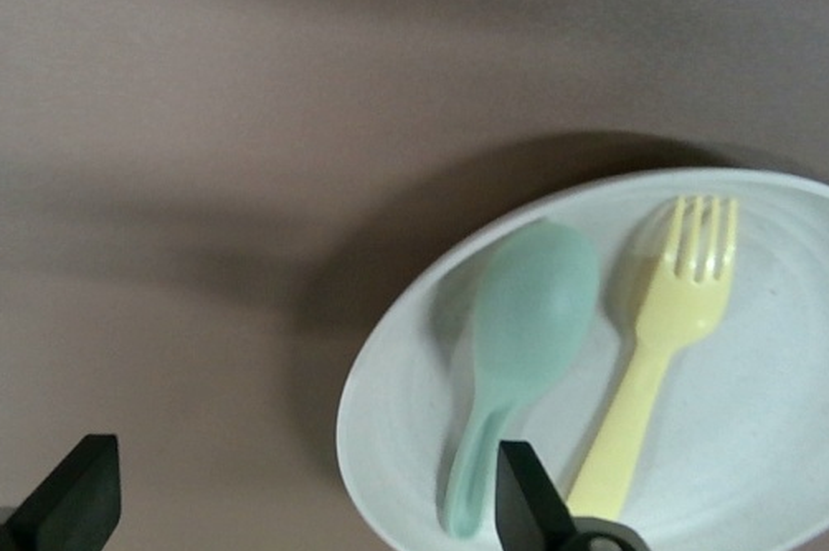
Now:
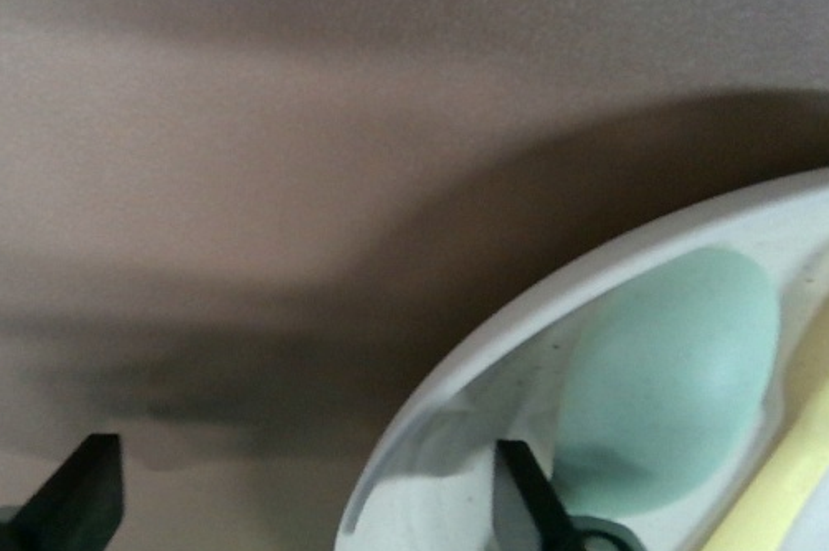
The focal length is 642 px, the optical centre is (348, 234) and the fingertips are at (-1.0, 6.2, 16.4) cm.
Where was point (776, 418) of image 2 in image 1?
[625, 340]
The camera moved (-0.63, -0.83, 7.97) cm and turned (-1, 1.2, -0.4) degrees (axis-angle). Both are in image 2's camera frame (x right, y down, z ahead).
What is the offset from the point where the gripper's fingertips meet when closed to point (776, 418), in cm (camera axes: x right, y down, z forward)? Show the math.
In image 1: (625, 340)
Lens distortion: small
With the camera's turn undone = (625, 340) rotated by (1, -1.2, 0.4) degrees = (608, 330)
Parallax in x = 608 - 776 = -168 px
Pixels from centre = 608 - 348 = 260 px
Depth = (focal length × move right - pixels from centre × move ahead) / parallax = (642 × (-0.63) - 260 × 7.97) / (-168) = (-404.46 - 2072.2) / (-168) = -2476.66 / (-168) = 14.7 cm
Right of the camera = (x - centre x) × depth / focal length = (776 - 348) × 14.7 / 642 = 9.8 cm
Down from the camera = (y - centre y) × depth / focal length = (418 - 234) × 14.7 / 642 = 4.2 cm
Offset = (right, down, depth) - fingertips = (9.8, 4.2, 14.7) - (-1.0, 6.2, 16.4) = (10.8, -2.0, -1.7) cm
If I closed now, would that point be between the fingertips? no
